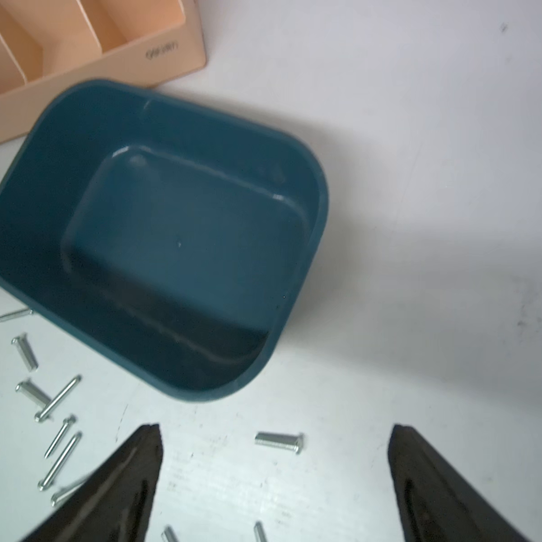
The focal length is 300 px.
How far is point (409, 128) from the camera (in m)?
0.249
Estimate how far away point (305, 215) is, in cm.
24.7
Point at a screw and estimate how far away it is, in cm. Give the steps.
Location: (268, 439)
Opposite edges: (254, 442), (302, 443)
Size in the image = sqrt((302 - 254)**2 + (443 - 442)**2) = 48 px
Actual size ~ 3.4 cm
Depth = focal length * actual size / size in the image = 300 * 3.4 / 48 = 21.2 cm
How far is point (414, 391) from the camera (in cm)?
20.7
